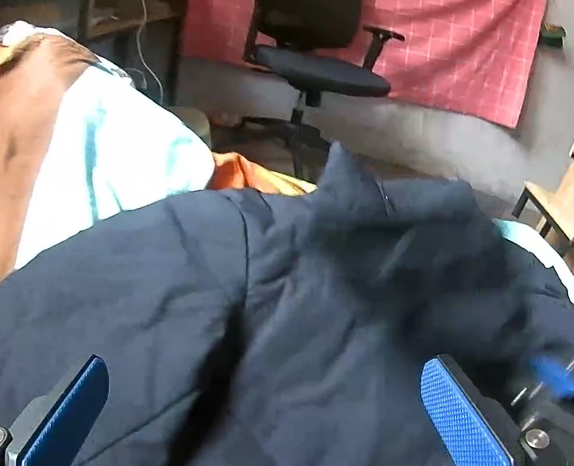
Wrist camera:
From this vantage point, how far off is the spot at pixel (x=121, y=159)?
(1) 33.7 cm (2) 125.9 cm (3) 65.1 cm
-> 1
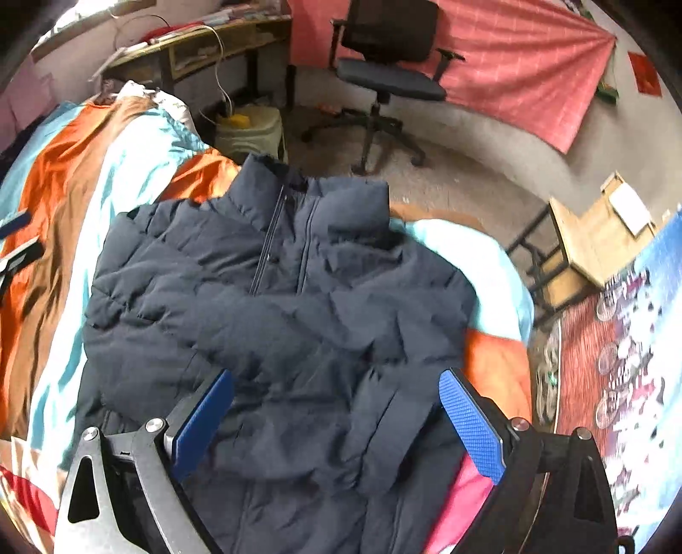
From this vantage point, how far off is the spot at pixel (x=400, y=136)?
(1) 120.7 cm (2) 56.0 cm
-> 1
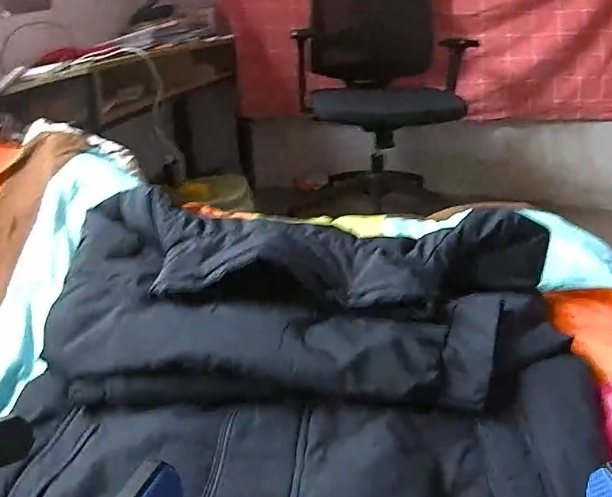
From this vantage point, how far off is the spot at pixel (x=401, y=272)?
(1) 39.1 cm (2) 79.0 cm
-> 1
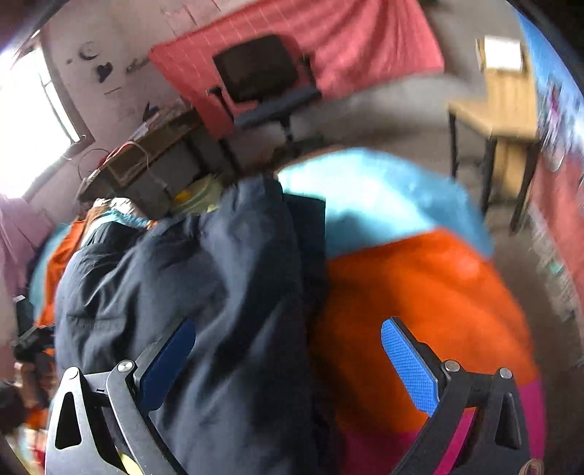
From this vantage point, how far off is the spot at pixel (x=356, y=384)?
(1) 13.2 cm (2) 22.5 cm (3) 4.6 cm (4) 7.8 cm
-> 1
